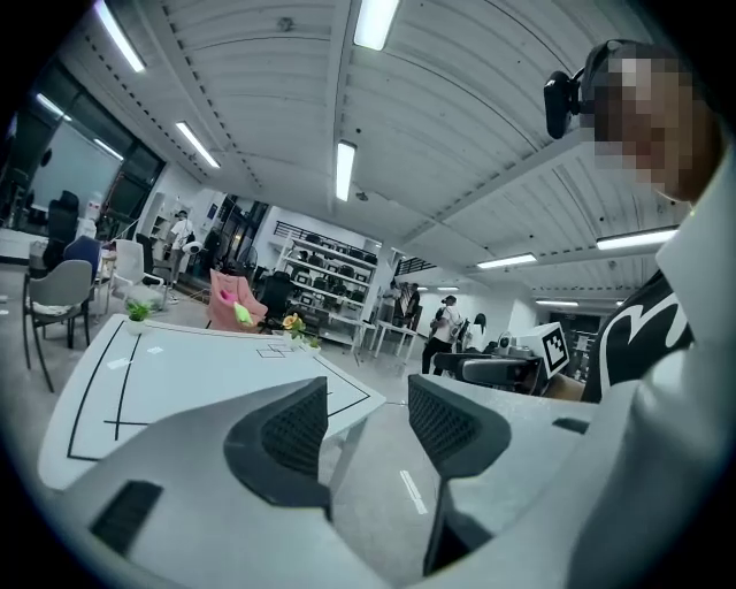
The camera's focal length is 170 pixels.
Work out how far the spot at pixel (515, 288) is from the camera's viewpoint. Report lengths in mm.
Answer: It's 4013 mm away.
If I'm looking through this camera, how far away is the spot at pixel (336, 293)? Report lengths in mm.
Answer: The spot at pixel (336, 293) sits about 3780 mm away.
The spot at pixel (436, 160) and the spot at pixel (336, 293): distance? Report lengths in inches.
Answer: roughly 119.5 in
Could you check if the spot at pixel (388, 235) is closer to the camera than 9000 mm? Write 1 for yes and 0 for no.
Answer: 1
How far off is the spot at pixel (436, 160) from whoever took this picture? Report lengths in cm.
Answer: 173.5 cm or so.
